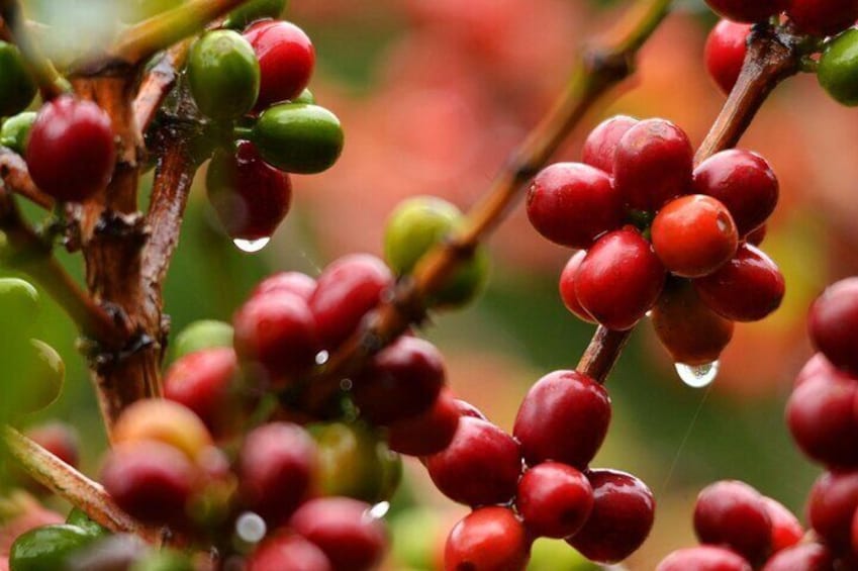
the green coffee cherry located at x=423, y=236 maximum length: 16 mm
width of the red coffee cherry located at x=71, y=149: 14 mm
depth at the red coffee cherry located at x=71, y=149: 313 mm
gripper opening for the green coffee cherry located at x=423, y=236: 11 mm
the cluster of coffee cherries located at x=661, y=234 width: 42 mm
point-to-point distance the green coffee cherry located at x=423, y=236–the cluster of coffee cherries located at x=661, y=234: 61 mm
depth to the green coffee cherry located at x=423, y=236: 322 mm
